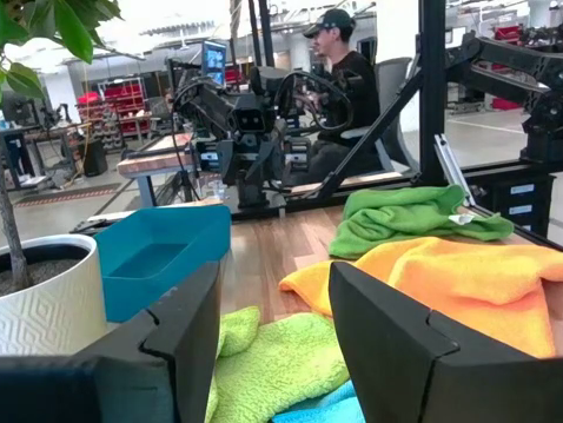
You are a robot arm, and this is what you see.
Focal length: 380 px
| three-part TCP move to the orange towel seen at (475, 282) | 23 cm to the right, then 15 cm down, then 26 cm forward |
